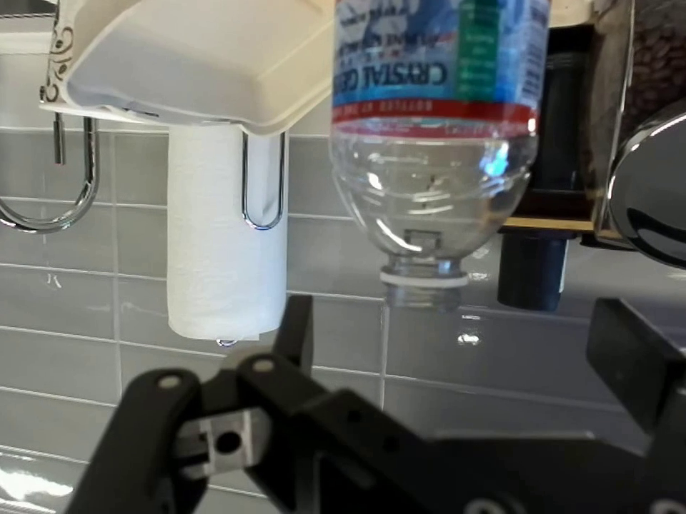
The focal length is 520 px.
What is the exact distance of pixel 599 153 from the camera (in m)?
0.344

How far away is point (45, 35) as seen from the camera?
0.643m

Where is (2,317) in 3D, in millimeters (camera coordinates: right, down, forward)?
(-534, 95, 832)

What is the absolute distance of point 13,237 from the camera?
2.637ft

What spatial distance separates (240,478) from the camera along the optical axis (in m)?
0.760

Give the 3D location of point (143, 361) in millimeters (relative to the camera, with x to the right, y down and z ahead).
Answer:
(-294, 154, 776)

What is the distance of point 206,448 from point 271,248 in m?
0.444

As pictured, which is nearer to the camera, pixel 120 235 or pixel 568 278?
pixel 568 278

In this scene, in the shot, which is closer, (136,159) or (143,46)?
(143,46)

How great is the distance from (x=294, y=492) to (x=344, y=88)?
4.23 inches

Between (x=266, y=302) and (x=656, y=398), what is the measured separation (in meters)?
0.457

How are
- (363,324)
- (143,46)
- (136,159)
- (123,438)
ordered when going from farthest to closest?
(136,159) > (363,324) > (143,46) > (123,438)

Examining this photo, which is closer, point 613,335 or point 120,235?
point 613,335

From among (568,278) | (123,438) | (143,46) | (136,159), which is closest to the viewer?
(123,438)

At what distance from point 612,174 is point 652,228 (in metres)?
0.044

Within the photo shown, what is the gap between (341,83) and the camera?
0.153 meters

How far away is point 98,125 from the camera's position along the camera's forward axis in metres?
0.691

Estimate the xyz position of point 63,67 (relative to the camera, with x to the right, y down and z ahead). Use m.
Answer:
(-0.187, -0.127, 0.354)

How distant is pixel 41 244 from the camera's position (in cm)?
79.3

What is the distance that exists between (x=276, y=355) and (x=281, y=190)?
0.446 meters

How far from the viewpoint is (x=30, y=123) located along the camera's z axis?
2.476 ft

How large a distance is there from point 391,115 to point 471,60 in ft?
0.080

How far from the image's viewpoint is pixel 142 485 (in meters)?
0.082
